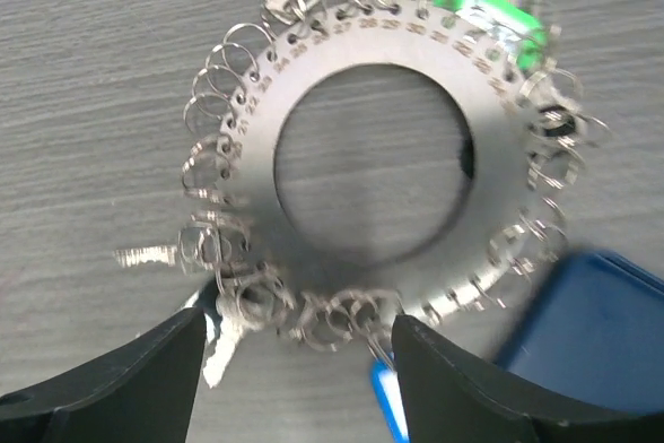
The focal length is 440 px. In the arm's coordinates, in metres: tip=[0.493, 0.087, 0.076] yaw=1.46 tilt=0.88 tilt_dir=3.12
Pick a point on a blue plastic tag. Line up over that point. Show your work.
Blue plastic tag: at (390, 398)
Going straight down, the gripper lands at: (310, 310)
Offset right in the picture ≈ 0.035 m
Offset up in the picture ≈ -0.038 m
Picture right, in the arm's axes = (cos(yaw), sin(yaw)) = (cos(1.46), sin(1.46)) = (0.111, 0.994)
Picture up, in the arm's axes = (-sin(yaw), cos(yaw)) = (-0.994, 0.111)
Move = offset right × picture right + offset up × picture up = 0.035 × (0.111, 0.994) + (-0.038) × (-0.994, 0.111) = (0.042, 0.031) m
New position = tip + move = (0.493, 0.087) + (0.042, 0.031) = (0.535, 0.118) m
Length of the move = √(0.042² + 0.031²) = 0.052 m
Lined up before moving (within 0.02 m)? 0.052 ≥ 0.02, so no
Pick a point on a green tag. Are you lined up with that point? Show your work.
Green tag: at (497, 23)
Going straight down, the gripper lands at: (310, 310)
Offset right in the picture ≈ 0.080 m
Offset up in the picture ≈ 0.124 m
Picture right, in the arm's axes = (cos(yaw), sin(yaw)) = (cos(1.46), sin(1.46)) = (0.111, 0.994)
Picture up, in the arm's axes = (-sin(yaw), cos(yaw)) = (-0.994, 0.111)
Move = offset right × picture right + offset up × picture up = 0.080 × (0.111, 0.994) + 0.124 × (-0.994, 0.111) = (-0.114, 0.093) m
New position = tip + move = (0.493, 0.087) + (-0.114, 0.093) = (0.379, 0.180) m
Length of the move = √((-0.114)² + 0.093²) = 0.147 m
Lined up (within 0.02 m)? 0.147 ≥ 0.02, so no
